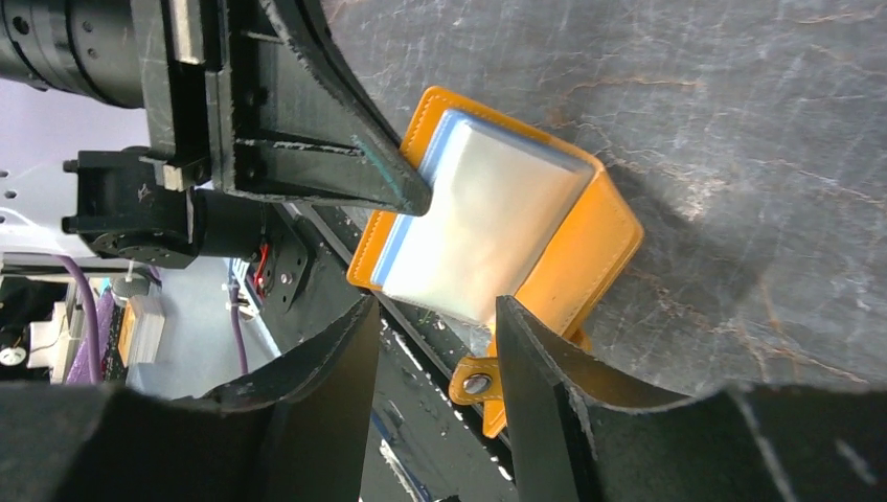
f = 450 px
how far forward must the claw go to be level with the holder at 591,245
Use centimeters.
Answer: 3.7 cm from the fingertips.
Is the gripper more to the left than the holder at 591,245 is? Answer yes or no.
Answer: Yes.
